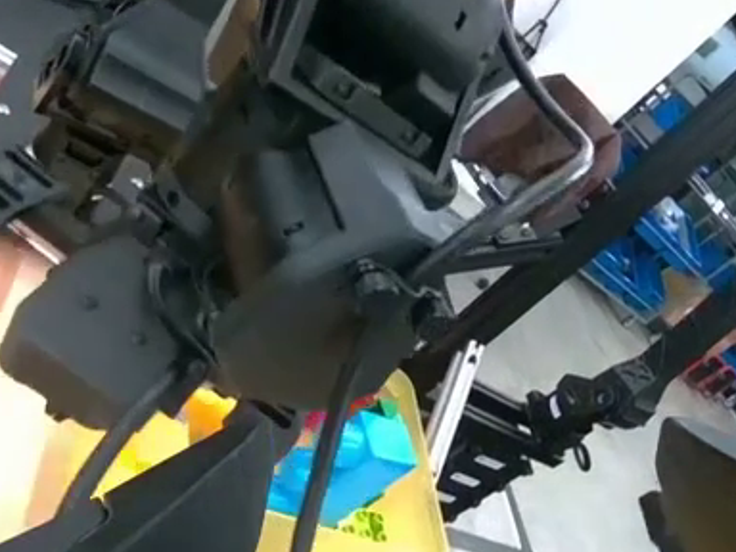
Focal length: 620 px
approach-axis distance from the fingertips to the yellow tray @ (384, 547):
24.4 cm
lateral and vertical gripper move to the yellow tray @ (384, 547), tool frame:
3.2 cm left, then 21.4 cm down
